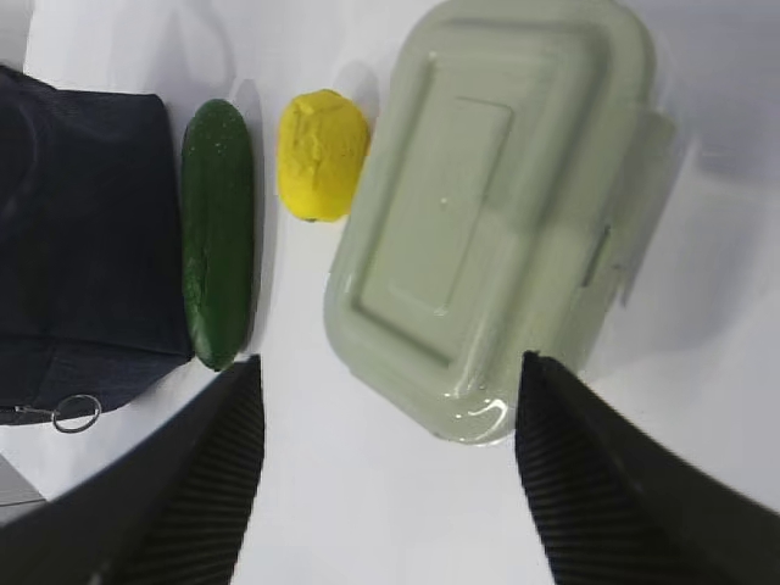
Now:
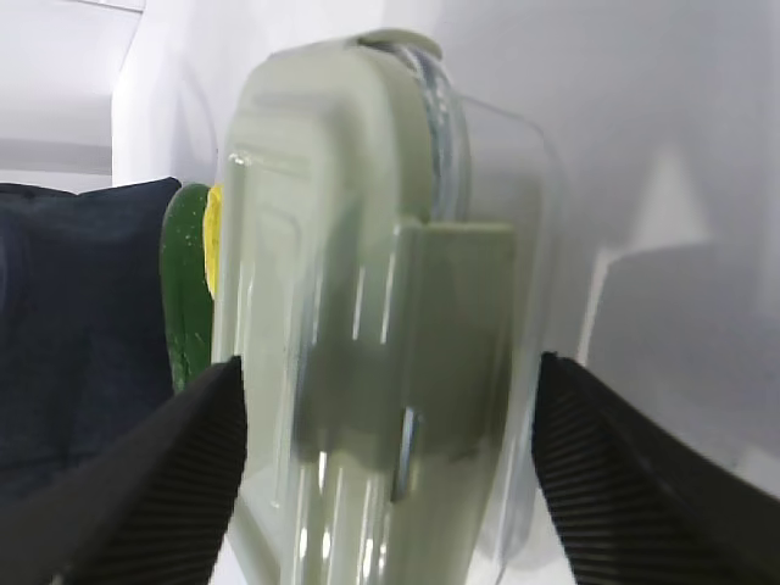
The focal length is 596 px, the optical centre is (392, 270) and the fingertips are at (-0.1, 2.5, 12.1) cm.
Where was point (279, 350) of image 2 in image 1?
[469, 197]
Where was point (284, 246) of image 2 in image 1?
[487, 125]
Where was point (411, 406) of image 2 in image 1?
[613, 223]
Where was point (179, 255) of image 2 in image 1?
[208, 159]
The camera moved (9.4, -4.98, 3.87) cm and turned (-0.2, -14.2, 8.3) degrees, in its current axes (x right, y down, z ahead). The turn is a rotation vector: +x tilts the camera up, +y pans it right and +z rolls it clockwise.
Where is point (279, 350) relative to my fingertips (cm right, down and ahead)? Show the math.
In image 1: (469, 197)
Lens distortion: small
With the camera's turn undone = (469, 197) rotated by (0.2, 14.2, -8.3) degrees = (614, 168)
Shift in x = 614 - 279 = 335 px
Pixels from centre = 614 - 392 = 222 px
Depth = (focal length * move right - pixels from centre * move ahead) / shift = (596 * 9.4 - 222 * 3.87) / 335 = (5602.4 - 859.14) / 335 = 4743.26 / 335 = 14.2 cm
Right of the camera = (x - centre x) * depth / focal length = (279 - 392) * 14.2 / 596 = -2.7 cm
Down from the camera = (y - centre y) * depth / focal length = (350 - 270) * 14.2 / 596 = 1.9 cm
Offset = (right, down, depth) - fingertips = (-2.7, 1.9, 14.2) - (-0.1, 2.5, 12.1) = (-2.6, -0.6, 2.1) cm
Between the fingers? no
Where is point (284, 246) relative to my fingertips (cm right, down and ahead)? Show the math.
In image 1: (487, 125)
Lens distortion: small
With the camera's turn undone = (487, 125) rotated by (0.2, 14.2, -8.3) degrees = (623, 88)
Shift in x = 623 - 284 = 339 px
Pixels from centre = 623 - 392 = 231 px
Depth = (focal length * move right - pixels from centre * move ahead) / shift = (596 * 9.4 - 231 * 3.87) / 339 = (5602.4 - 893.97) / 339 = 4708.43 / 339 = 13.9 cm
Right of the camera = (x - centre x) * depth / focal length = (284 - 392) * 13.9 / 596 = -2.5 cm
Down from the camera = (y - centre y) * depth / focal length = (246 - 270) * 13.9 / 596 = -0.6 cm
Offset = (right, down, depth) - fingertips = (-2.5, -0.6, 13.9) - (-0.1, 2.5, 12.1) = (-2.4, -3.1, 1.8) cm
Between the fingers? no
